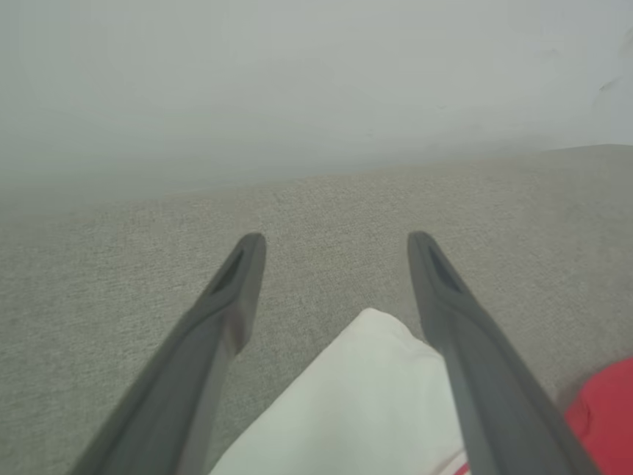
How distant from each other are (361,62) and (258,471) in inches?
15.12

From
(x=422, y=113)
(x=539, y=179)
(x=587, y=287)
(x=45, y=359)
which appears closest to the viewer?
(x=45, y=359)

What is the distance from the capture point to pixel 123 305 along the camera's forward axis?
21.8 centimetres

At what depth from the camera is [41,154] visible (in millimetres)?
376

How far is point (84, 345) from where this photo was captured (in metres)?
0.20

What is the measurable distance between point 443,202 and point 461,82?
0.24 metres

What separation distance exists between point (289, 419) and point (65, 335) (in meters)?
0.12

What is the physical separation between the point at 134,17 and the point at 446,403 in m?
0.37

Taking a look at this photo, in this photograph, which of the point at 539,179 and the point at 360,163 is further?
the point at 360,163

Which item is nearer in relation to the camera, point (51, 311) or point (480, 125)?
point (51, 311)

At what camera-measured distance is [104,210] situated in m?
0.27

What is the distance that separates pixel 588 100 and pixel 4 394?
2.564ft

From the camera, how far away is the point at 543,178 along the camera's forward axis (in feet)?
1.22

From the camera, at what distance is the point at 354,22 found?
14.05 inches

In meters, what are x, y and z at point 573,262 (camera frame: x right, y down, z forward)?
(0.216, 0.022, 0.286)

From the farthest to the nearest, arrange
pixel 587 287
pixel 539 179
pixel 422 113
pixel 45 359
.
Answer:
1. pixel 422 113
2. pixel 539 179
3. pixel 587 287
4. pixel 45 359

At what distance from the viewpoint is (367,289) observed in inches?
9.52

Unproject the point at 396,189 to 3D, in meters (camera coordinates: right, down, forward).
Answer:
(0.073, -0.045, 0.324)

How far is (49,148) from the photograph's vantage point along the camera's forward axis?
0.37 m

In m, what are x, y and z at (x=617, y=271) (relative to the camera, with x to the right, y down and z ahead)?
(0.257, 0.030, 0.286)

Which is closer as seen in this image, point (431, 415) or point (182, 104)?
point (431, 415)

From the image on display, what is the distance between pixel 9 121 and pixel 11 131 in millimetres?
12

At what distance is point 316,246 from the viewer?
264 mm
